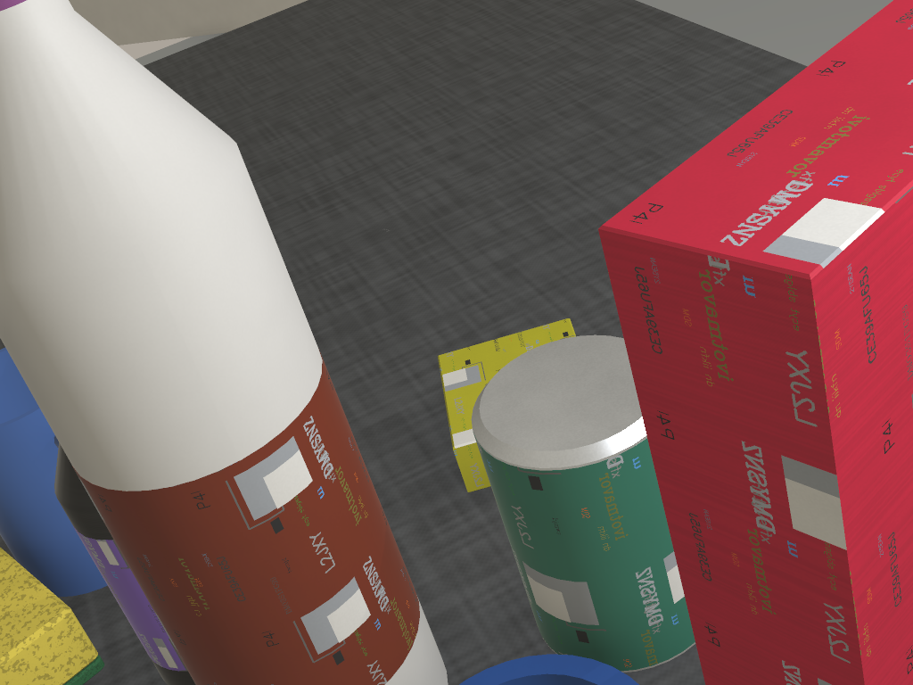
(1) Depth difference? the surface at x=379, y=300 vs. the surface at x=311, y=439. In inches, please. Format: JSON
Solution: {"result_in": 14.1}
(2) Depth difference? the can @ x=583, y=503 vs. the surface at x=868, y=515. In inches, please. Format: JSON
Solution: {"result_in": 4.2}
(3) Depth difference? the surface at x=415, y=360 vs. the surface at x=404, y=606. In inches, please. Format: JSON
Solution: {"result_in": 9.3}
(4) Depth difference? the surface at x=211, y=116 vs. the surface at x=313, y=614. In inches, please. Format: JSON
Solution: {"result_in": 27.3}
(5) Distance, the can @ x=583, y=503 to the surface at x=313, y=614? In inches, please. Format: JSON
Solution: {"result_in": 3.8}
